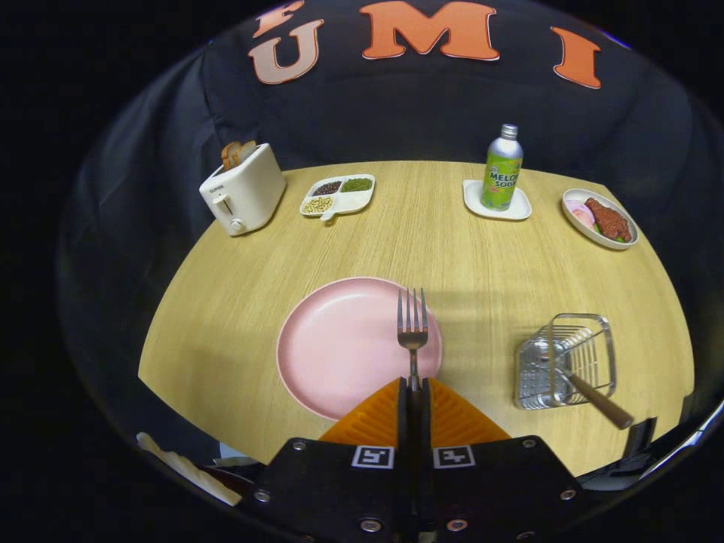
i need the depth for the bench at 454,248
373 mm
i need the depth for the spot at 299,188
625 mm
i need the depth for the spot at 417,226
425 mm
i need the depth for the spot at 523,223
381 mm
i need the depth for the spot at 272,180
541 mm
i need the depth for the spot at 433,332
267 mm
